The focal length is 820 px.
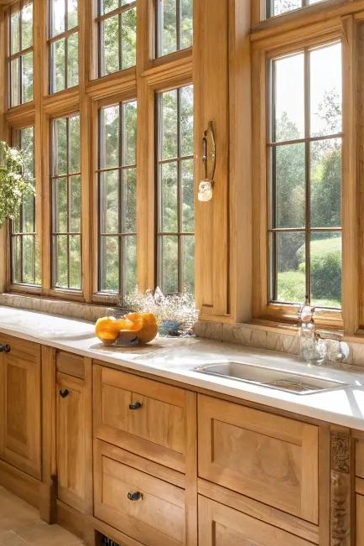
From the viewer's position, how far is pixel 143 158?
14.6ft

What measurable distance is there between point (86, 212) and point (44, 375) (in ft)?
4.43

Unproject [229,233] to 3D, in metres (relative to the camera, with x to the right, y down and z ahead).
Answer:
(0.21, -0.18, 3.68)

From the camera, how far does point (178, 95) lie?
167 inches

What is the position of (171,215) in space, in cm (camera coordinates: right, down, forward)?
(-5, -30, 432)

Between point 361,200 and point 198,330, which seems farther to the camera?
point 198,330

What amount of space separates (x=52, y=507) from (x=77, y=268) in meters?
1.73

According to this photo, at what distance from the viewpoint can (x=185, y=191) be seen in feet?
13.8

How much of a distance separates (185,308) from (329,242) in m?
0.87

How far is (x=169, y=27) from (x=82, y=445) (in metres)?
2.19

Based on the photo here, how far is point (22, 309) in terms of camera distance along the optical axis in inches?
220

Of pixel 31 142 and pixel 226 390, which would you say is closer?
pixel 226 390

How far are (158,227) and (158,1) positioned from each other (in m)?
1.22

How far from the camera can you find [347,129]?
3.13 metres

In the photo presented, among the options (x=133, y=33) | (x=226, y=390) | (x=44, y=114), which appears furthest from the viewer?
(x=44, y=114)

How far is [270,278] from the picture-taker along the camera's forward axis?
3641 millimetres

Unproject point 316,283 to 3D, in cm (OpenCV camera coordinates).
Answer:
(56, 4, 340)

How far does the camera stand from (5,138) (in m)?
6.05

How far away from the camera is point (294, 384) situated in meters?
3.00

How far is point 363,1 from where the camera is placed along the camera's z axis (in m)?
3.05

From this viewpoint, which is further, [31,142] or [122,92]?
[31,142]

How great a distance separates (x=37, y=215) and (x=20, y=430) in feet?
5.94

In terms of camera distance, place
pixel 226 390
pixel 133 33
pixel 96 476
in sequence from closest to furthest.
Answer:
pixel 226 390 → pixel 96 476 → pixel 133 33
